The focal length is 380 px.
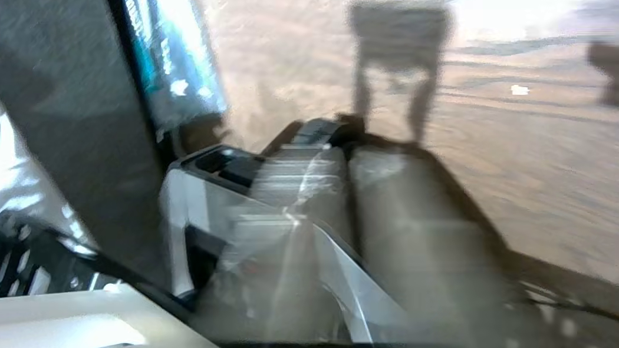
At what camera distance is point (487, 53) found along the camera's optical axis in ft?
1.471

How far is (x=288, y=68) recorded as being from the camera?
0.636 meters

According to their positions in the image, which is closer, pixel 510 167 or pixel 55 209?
pixel 510 167

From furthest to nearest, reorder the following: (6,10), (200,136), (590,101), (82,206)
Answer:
(200,136) > (82,206) > (6,10) > (590,101)

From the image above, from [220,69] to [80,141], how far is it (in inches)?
11.13

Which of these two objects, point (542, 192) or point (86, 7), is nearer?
point (542, 192)

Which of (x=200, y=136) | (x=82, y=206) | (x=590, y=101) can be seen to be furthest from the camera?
(x=200, y=136)

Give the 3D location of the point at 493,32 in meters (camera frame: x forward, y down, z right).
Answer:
(0.436, -0.162, 0.211)

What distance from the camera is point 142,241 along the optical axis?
0.833 m

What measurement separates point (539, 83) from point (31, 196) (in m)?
0.772

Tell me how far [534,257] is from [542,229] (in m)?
0.051

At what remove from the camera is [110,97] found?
711 millimetres

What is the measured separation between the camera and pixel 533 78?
16.97 inches

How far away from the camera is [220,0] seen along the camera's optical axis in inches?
25.88

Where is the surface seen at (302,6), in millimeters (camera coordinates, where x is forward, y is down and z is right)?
(569, -248, -11)

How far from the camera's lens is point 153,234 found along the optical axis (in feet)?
2.771

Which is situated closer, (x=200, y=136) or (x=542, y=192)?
(x=542, y=192)

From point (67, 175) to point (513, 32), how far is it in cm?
72.5

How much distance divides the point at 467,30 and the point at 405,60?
0.087 metres

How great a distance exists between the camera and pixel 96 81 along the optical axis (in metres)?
0.686

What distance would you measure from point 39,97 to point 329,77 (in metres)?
0.468

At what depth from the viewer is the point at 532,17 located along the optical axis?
1.335 feet

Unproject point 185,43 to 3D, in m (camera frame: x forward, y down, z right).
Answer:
(0.710, -0.240, -0.229)
